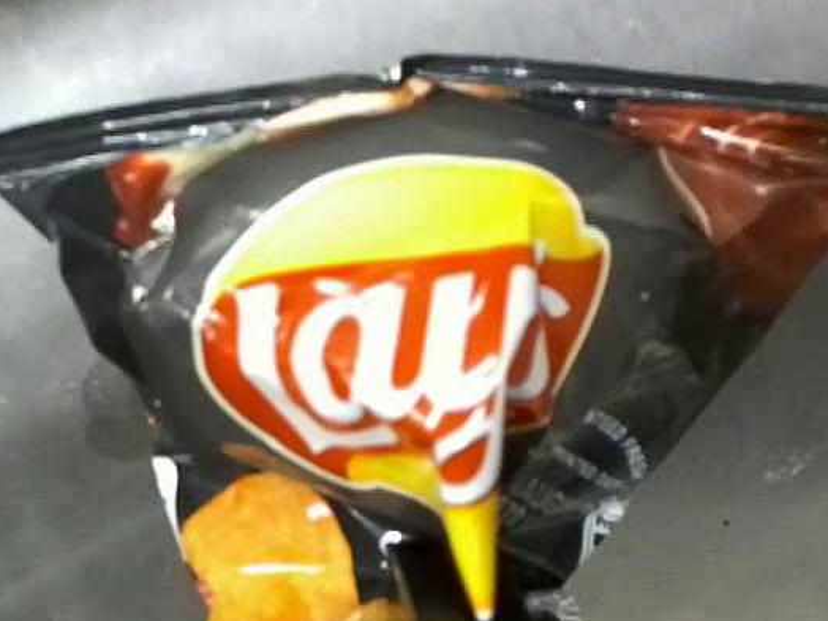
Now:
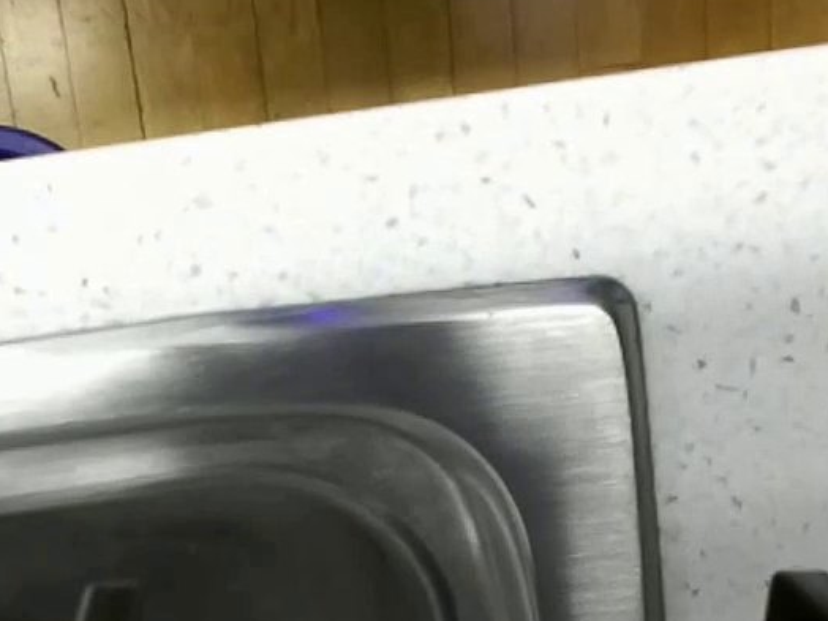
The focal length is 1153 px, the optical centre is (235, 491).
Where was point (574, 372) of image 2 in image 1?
out of view
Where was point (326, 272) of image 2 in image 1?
out of view
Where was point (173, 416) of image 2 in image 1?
out of view
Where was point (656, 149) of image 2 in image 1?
out of view
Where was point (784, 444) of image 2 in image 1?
out of view
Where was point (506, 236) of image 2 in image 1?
out of view
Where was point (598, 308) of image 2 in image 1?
out of view
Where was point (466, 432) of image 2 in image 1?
out of view
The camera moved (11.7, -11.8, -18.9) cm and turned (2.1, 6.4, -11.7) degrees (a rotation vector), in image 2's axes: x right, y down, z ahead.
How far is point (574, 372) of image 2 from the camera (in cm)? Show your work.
Same point in image 1: out of view, so can't triangulate
Depth ≈ 26.5 cm
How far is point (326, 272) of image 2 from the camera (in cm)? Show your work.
Same point in image 1: out of view, so can't triangulate
Depth ≈ 26.3 cm
